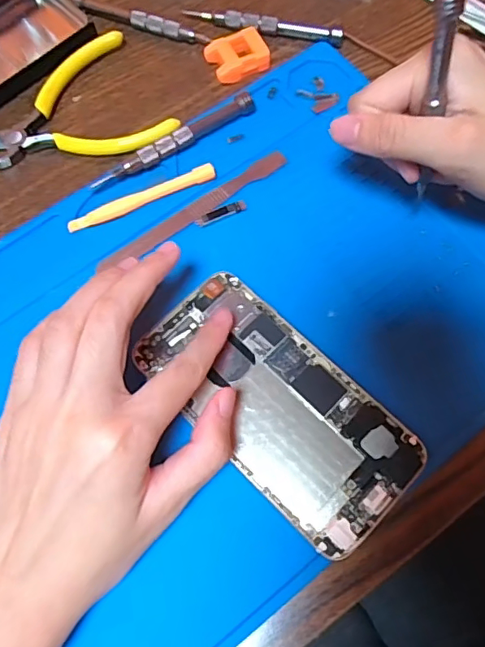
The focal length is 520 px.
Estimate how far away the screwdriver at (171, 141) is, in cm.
29.1
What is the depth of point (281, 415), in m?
0.24
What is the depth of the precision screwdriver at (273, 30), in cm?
32.4
